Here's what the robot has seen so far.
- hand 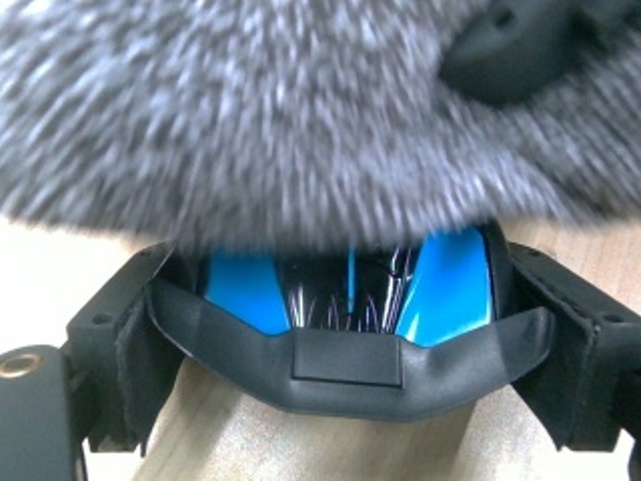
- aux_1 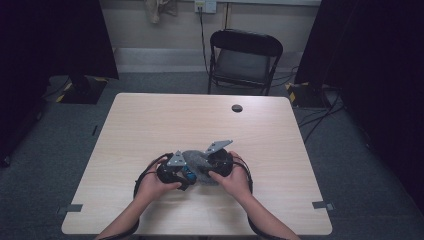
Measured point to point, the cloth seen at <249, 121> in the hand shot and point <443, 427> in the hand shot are 81mm apart.
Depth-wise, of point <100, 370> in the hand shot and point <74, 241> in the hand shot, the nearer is point <100, 370> in the hand shot.
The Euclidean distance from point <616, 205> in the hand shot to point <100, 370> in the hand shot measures 81mm.
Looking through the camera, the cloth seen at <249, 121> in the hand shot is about 52mm away.
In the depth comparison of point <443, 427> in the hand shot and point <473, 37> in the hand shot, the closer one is point <473, 37> in the hand shot.
